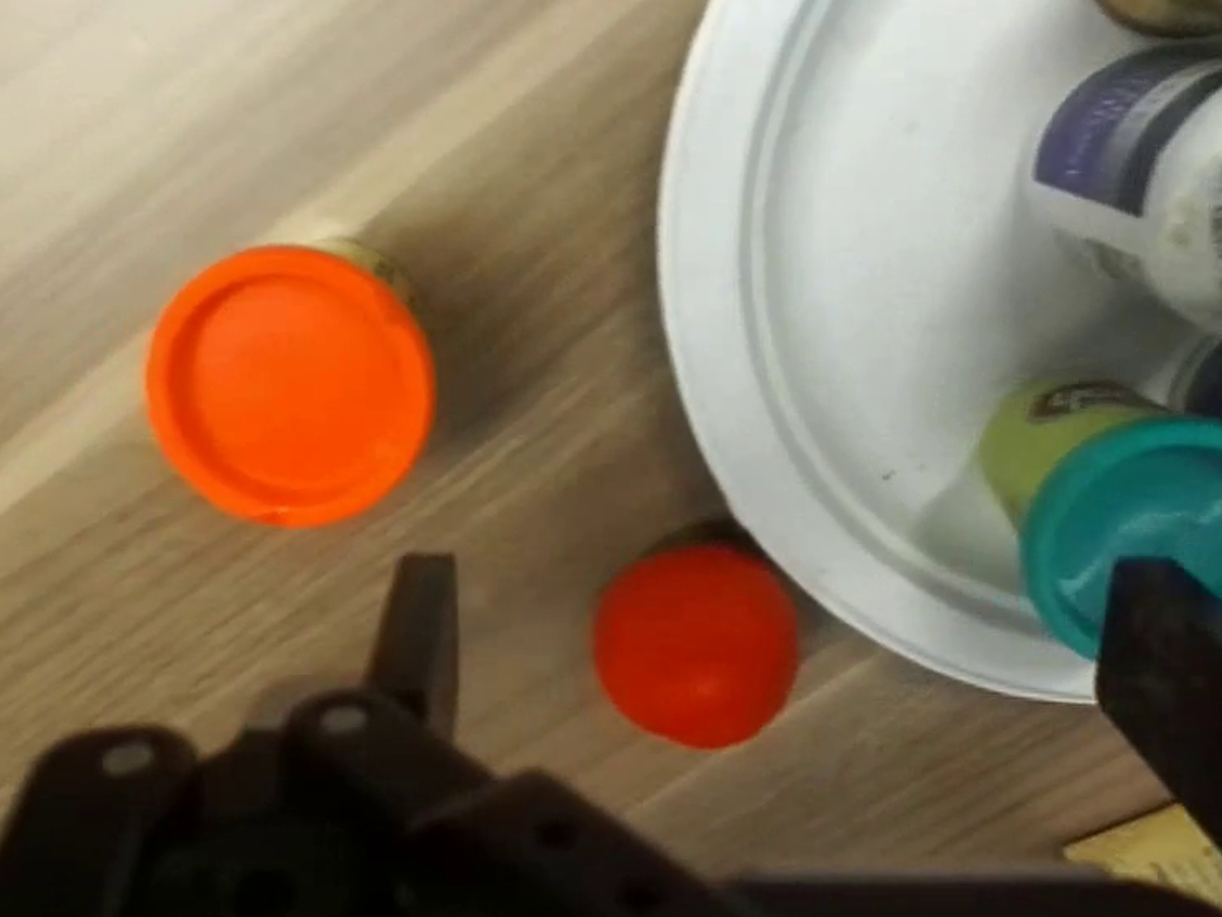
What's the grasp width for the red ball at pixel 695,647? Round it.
0.04 m
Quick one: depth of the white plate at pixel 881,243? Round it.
0.26 m
